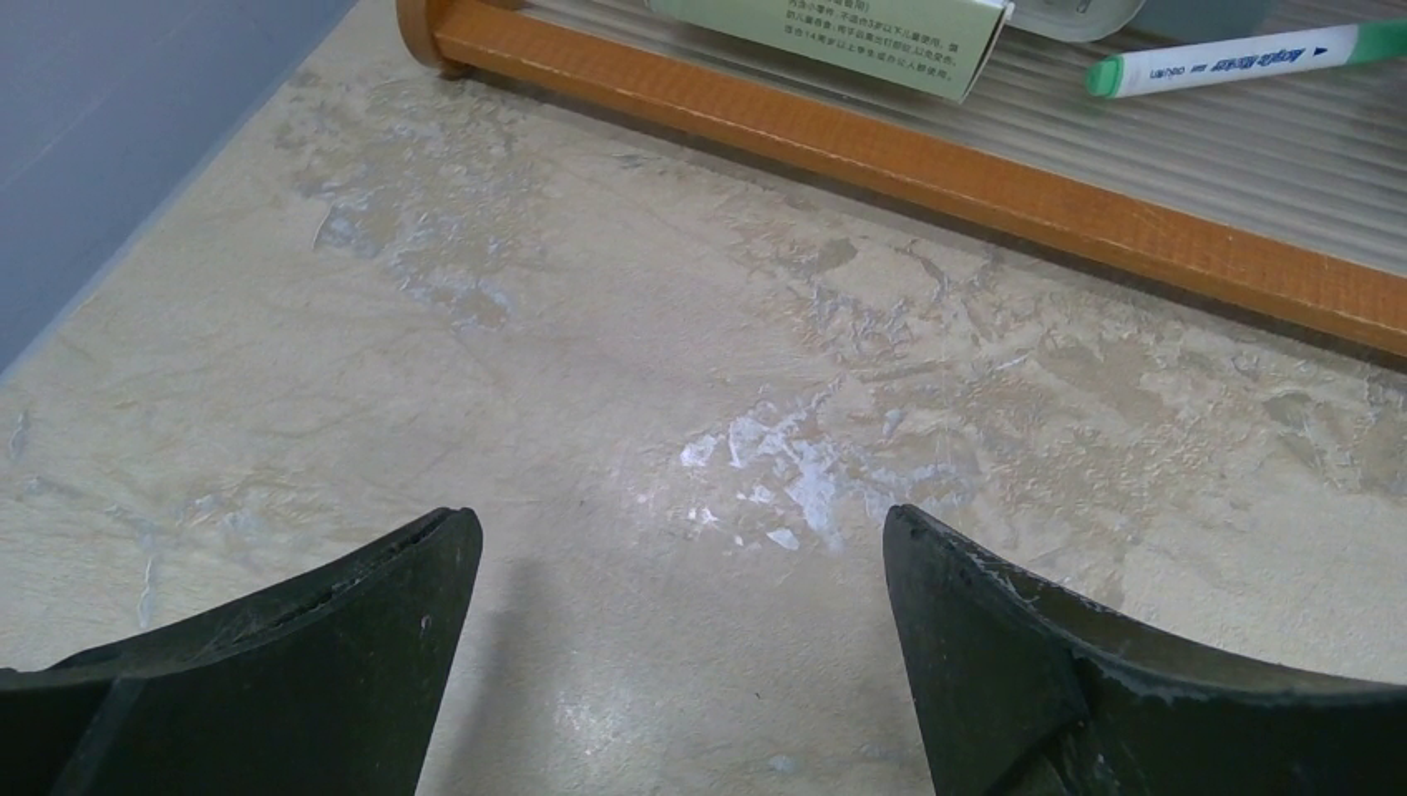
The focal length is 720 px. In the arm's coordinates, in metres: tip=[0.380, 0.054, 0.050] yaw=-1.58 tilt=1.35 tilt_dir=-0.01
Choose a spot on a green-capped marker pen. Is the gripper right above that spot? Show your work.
Green-capped marker pen: at (1230, 55)
Spot straight below the gripper: (680, 571)
Error right in the picture ≈ 0.177 m
Error up in the picture ≈ 0.162 m
Picture right, in the arm's axes = (cos(yaw), sin(yaw)) = (cos(-1.58), sin(-1.58)) = (-0.009, -1.000)
Picture up, in the arm's axes = (-sin(yaw), cos(yaw)) = (1.000, -0.009)
Move = error right · picture right + error up · picture up = 0.177 · (-0.009, -1.000) + 0.162 · (1.000, -0.009) = (0.160, -0.178) m
Goal = tip + move = (0.380, 0.054) + (0.160, -0.178) = (0.540, -0.124) m
Length of the move = √(0.160² + (-0.178)²) = 0.239 m
Lined up (within 0.02 m)? 0.239 ≥ 0.02, so no
